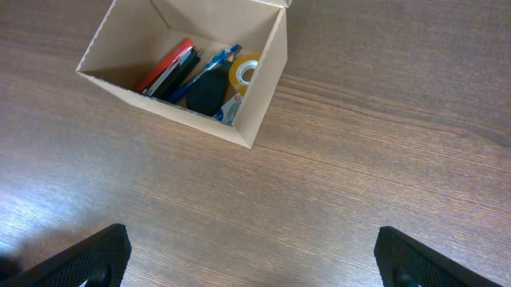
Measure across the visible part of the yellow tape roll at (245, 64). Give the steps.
Physical span ≈ 4.9 cm
Edges: (234, 88), (248, 55)
Span in the image = √((248 − 234)² + (88 − 55)²) = 36 px
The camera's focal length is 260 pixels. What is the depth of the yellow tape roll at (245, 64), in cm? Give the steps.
Depth = focal length × physical span / span in the image = 260 × 4.9 / 36 = 35.4 cm
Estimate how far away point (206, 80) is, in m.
0.349
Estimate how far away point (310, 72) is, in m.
0.346
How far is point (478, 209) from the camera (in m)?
0.283
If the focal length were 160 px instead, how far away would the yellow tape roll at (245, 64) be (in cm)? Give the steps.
Depth = focal length × physical span / span in the image = 160 × 4.9 / 36 = 21.8 cm
